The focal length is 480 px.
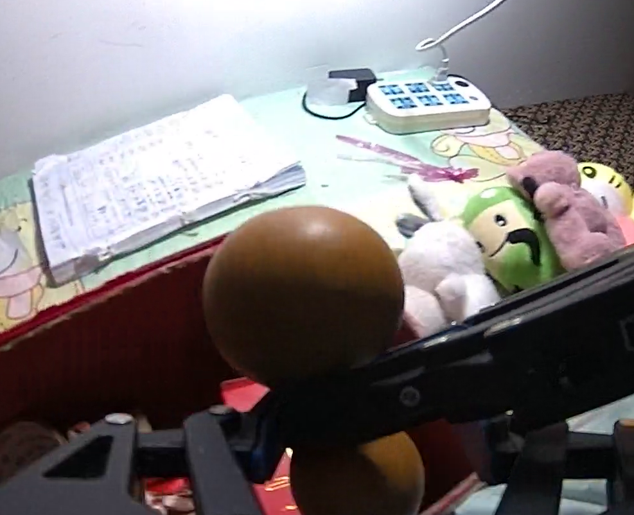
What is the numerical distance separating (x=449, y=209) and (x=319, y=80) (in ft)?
0.91

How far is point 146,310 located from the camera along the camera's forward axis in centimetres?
27.7

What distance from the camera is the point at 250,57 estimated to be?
2.006 feet

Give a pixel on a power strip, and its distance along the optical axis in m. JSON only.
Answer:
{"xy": [424, 101], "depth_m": 0.605}

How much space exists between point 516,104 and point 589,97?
0.28 meters

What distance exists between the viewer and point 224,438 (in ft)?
0.31

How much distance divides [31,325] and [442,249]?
28.6cm

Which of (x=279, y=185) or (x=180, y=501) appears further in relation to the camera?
(x=279, y=185)

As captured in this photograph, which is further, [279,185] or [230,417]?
[279,185]

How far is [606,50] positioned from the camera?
3.021 ft

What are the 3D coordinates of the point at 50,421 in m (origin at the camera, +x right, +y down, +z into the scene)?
(-0.184, 0.107, 0.275)

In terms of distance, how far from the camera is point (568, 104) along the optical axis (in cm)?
96.9

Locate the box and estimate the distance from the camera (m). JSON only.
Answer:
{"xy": [79, 362], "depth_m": 0.269}

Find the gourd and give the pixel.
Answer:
[304, 291]

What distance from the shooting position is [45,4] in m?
0.43

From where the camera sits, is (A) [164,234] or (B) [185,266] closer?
(B) [185,266]

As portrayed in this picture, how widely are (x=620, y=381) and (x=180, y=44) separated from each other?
61.2cm

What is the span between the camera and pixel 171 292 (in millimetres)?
279

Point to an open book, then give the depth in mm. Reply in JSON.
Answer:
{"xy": [156, 181], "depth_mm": 490}

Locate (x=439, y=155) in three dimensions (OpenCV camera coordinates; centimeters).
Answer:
(14.9, -12.7, 57.1)

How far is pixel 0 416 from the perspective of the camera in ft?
0.82
